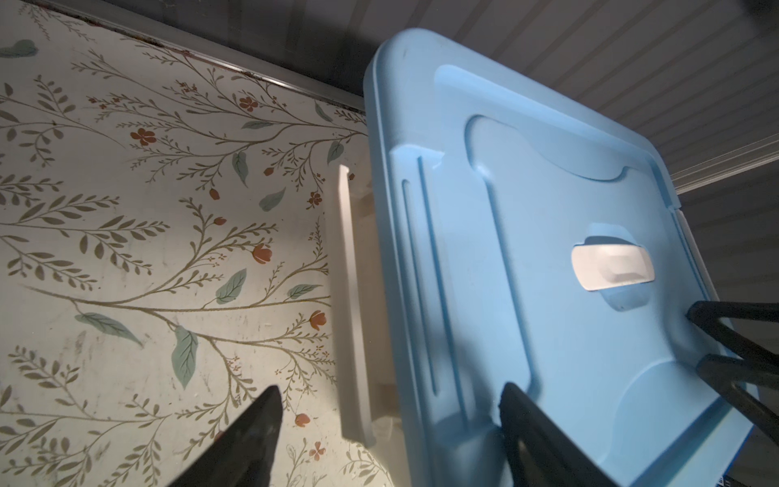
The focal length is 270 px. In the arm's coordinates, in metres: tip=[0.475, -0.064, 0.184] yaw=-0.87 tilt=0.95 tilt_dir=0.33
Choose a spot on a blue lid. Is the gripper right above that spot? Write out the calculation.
Blue lid: at (509, 176)
Where the gripper would land: (297, 380)
Gap right in the image ≈ 0.063 m
Gap up in the image ≈ 0.095 m
Image right, in the arm's axes = (cos(yaw), sin(yaw)) = (cos(-0.87), sin(-0.87)) = (0.645, -0.764)
Image up, in the arm's axes = (-sin(yaw), cos(yaw)) = (0.764, 0.645)
Move = gap right × image right + gap up × image up = 0.063 × (0.645, -0.764) + 0.095 × (0.764, 0.645) = (0.113, 0.013) m
Goal = tip + move = (0.475, -0.064) + (0.113, 0.013) = (0.588, -0.051) m
Length of the move = √(0.113² + 0.013²) = 0.114 m
Lined up (within 0.02 m)? 0.114 ≥ 0.02, so no
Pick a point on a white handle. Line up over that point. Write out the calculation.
White handle: at (607, 264)
Where the gripper would land: (297, 380)
Gap right in the image ≈ 0.142 m
Gap up in the image ≈ 0.062 m
Image right, in the arm's axes = (cos(yaw), sin(yaw)) = (cos(-0.87), sin(-0.87)) = (0.645, -0.764)
Image up, in the arm's axes = (-sin(yaw), cos(yaw)) = (0.764, 0.645)
Move = gap right × image right + gap up × image up = 0.142 × (0.645, -0.764) + 0.062 × (0.764, 0.645) = (0.139, -0.068) m
Goal = tip + move = (0.475, -0.064) + (0.139, -0.068) = (0.614, -0.132) m
Length of the move = √(0.139² + (-0.068)²) = 0.155 m
Lined up before the move (within 0.02 m)? 0.155 ≥ 0.02, so no
